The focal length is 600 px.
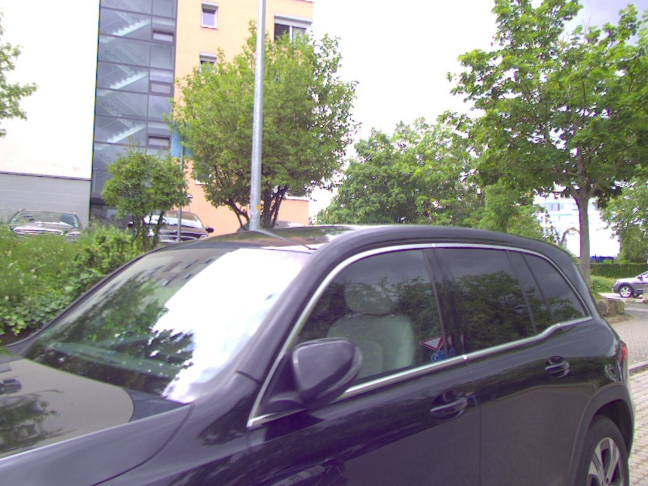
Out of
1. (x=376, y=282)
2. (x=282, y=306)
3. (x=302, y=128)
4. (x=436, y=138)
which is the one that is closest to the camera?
(x=376, y=282)

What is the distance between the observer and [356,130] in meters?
10.3

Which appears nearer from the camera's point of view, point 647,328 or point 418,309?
point 418,309

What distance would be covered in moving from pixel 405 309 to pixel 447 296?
25 cm

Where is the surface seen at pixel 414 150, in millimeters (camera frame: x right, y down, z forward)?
(8991, -9002, 61997)

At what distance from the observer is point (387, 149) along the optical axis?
6387 cm

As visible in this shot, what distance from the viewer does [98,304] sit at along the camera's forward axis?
8.44ft

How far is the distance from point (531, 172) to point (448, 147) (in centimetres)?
4706

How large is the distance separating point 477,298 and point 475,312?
0.27 feet

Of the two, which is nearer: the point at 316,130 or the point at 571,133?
the point at 316,130

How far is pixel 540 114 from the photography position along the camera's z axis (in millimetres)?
16657

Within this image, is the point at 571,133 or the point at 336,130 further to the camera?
the point at 571,133

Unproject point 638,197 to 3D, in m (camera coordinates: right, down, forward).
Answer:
(23.99, -3.34, 48.56)

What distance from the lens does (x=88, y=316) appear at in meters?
2.66

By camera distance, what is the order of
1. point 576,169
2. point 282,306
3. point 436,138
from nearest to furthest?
1. point 282,306
2. point 576,169
3. point 436,138

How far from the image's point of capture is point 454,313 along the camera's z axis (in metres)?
3.47

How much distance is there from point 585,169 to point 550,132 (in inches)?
55.1

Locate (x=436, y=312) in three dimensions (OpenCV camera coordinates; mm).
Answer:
(653, 398, 3591)

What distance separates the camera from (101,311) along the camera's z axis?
2.66 metres

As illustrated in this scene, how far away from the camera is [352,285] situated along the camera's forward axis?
2646mm

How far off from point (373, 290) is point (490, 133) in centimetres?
1496

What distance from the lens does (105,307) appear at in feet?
8.64

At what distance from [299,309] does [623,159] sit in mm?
18479
